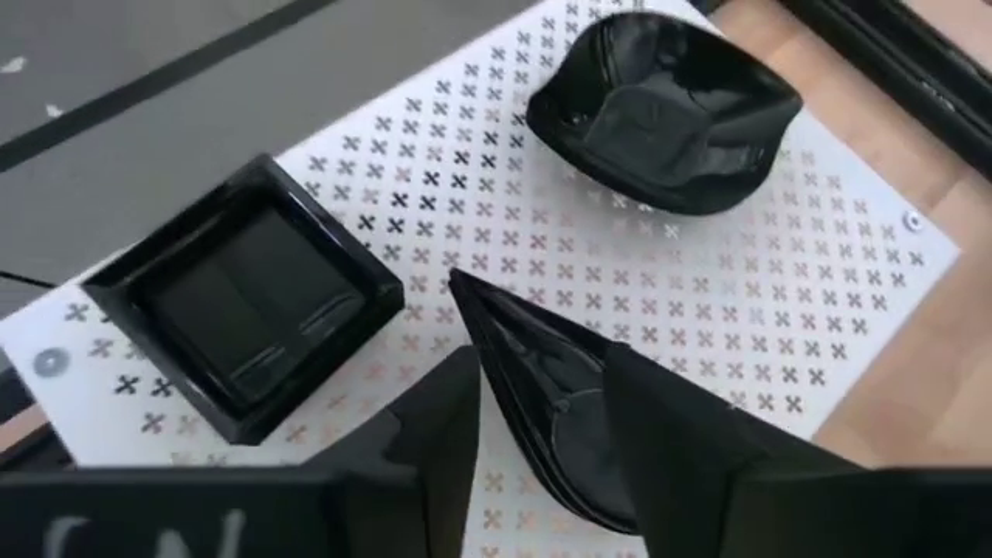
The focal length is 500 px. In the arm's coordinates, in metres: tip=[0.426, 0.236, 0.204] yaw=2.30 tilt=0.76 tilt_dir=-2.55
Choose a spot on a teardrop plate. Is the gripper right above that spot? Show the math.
Teardrop plate: at (552, 403)
Spot straight below the gripper: (519, 401)
Error right in the picture ~ 0.010 m
Error up in the picture ~ -0.001 m
Picture right, in the arm's axes = (cos(yaw), sin(yaw)) = (cos(2.30), sin(2.30)) = (-0.666, 0.746)
Picture up, in the arm's axes = (-sin(yaw), cos(yaw)) = (-0.746, -0.666)
Move = error right * picture right + error up * picture up = 0.010 * (-0.666, 0.746) + (-0.001) * (-0.746, -0.666) = (-0.006, 0.008) m
Goal = tip + move = (0.426, 0.236) + (-0.006, 0.008) = (0.420, 0.244) m
Distance to move = sqrt((-0.006)**2 + 0.008**2) = 0.010 m
Lined up (within 0.02 m)? 0.010 < 0.02, so yes
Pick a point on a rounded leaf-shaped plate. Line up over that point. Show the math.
Rounded leaf-shaped plate: at (667, 101)
Spot straight below the gripper: (519, 401)
Error right in the picture ~ 0.061 m
Error up in the picture ~ 0.118 m
Picture right, in the arm's axes = (cos(yaw), sin(yaw)) = (cos(2.30), sin(2.30)) = (-0.666, 0.746)
Picture up, in the arm's axes = (-sin(yaw), cos(yaw)) = (-0.746, -0.666)
Move = error right * picture right + error up * picture up = 0.061 * (-0.666, 0.746) + 0.118 * (-0.746, -0.666) = (-0.129, -0.033) m
Goal = tip + move = (0.426, 0.236) + (-0.129, -0.033) = (0.297, 0.203) m
Distance to move = sqrt((-0.129)**2 + (-0.033)**2) = 0.133 m
Lined up to begin with (within 0.02 m)? 0.133 >= 0.02, so no
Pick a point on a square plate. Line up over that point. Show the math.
Square plate: at (248, 303)
Spot straight below the gripper: (519, 401)
Error right in the picture ~ -0.081 m
Error up in the picture ~ 0.028 m
Picture right, in the arm's axes = (cos(yaw), sin(yaw)) = (cos(2.30), sin(2.30)) = (-0.666, 0.746)
Picture up, in the arm's axes = (-sin(yaw), cos(yaw)) = (-0.746, -0.666)
Move = error right * picture right + error up * picture up = -0.081 * (-0.666, 0.746) + 0.028 * (-0.746, -0.666) = (0.033, -0.079) m
Goal = tip + move = (0.426, 0.236) + (0.033, -0.079) = (0.459, 0.157) m
Distance to move = sqrt(0.033**2 + (-0.079)**2) = 0.086 m
Lined up to begin with (within 0.02 m)? 0.086 >= 0.02, so no
